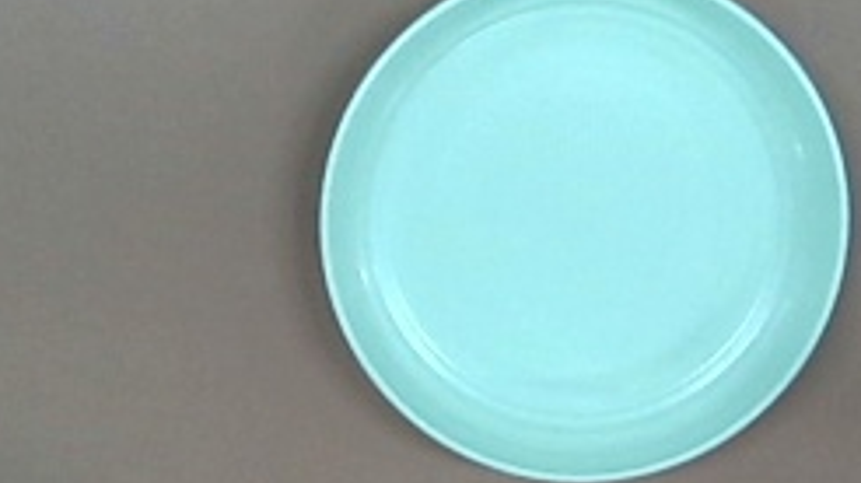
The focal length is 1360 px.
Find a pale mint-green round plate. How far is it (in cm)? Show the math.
Pixel: (582, 190)
Endpoints: (323, 220), (848, 220)
Size in pixels = 848 - 323 = 525 px
Physical size: about 19.7 cm
Distance = focal length * physical size / size in pixels = 1360 * 19.7 / 525 = 51.0 cm
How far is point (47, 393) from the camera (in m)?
0.55
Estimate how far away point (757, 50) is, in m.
0.49
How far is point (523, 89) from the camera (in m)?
0.52
